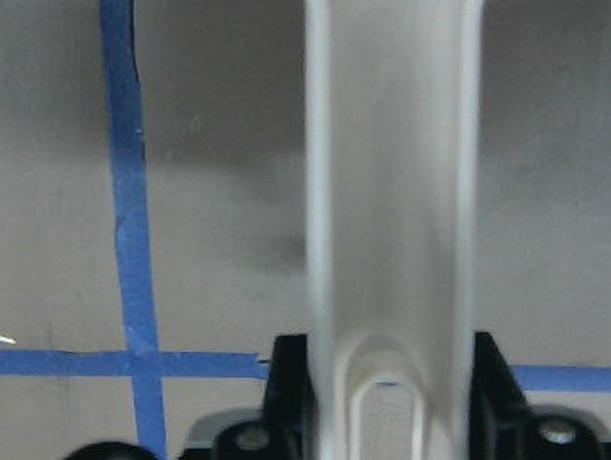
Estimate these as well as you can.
How far does the point at 286,407 lie from the point of view of this shot? Use a full sentence.
Measured from the camera, the point at 286,407 is 12.3cm away.
Does the point at 150,257 fall at a range of less than 10cm from the camera?
no
Estimate depth: the point at 12,207. Use a full sentence.
The camera is separated from the point at 12,207 by 22.6cm.
is the point at 597,383 nearer to camera compared to the point at 492,136
no
How far away from the viewer does the point at 258,162 sit? Use a full sentence.
In this image, the depth of the point at 258,162 is roughly 21.9cm.
